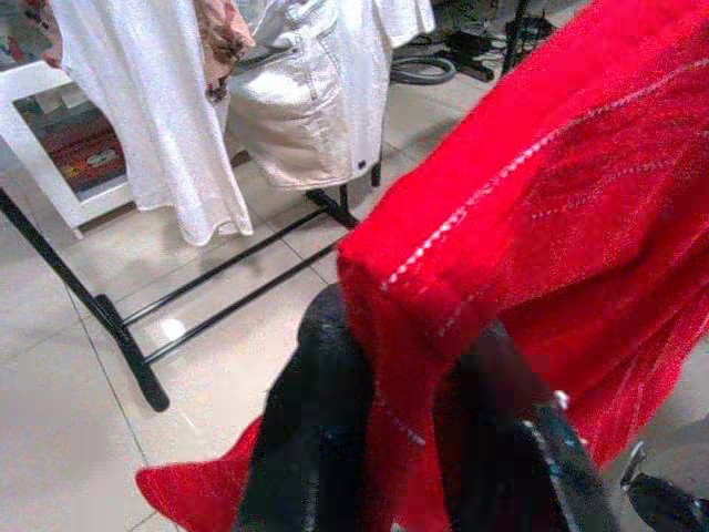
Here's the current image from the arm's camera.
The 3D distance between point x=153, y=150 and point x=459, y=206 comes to 87.9 cm.
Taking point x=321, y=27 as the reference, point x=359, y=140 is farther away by 29.5 cm.
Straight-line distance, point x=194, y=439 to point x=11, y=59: 90.5 cm.
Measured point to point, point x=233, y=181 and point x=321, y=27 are 31.5 cm apart.
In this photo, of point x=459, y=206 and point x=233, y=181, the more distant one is point x=233, y=181.
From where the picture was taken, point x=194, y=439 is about 88.7 cm away.
